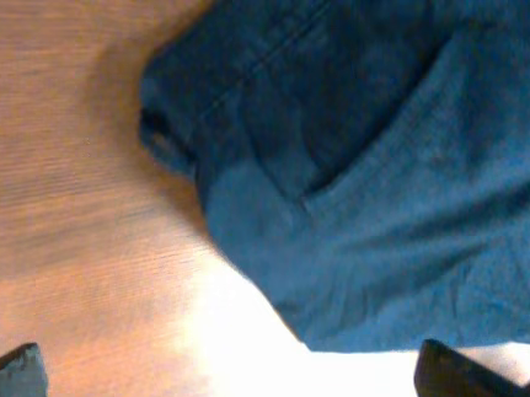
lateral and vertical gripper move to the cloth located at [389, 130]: right 3.0 inches; up 1.0 inches
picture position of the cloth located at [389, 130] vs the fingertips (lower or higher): higher
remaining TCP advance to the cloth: 5.0 inches
